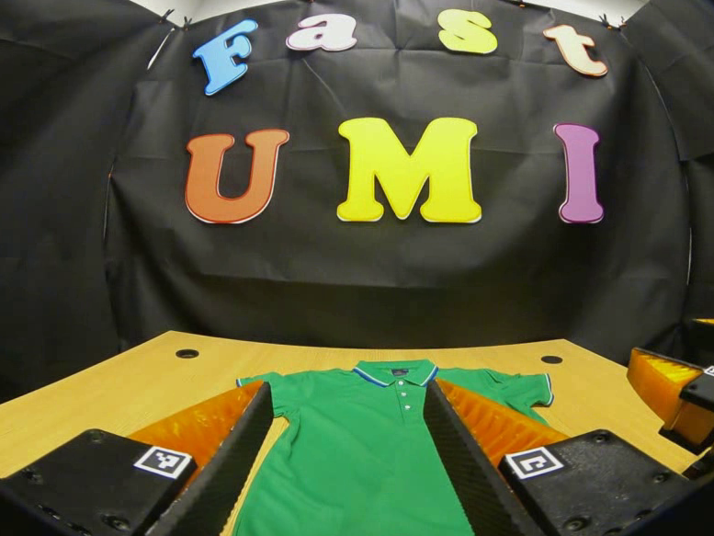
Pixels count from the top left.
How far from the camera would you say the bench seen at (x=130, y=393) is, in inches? ~13.8 inches
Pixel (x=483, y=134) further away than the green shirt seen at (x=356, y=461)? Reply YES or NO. YES
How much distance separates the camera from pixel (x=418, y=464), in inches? ~11.0 inches
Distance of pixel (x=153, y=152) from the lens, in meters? ~0.653 meters
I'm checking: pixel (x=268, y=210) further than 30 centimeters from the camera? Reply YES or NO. YES
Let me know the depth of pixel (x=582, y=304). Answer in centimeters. ~62.5 centimeters
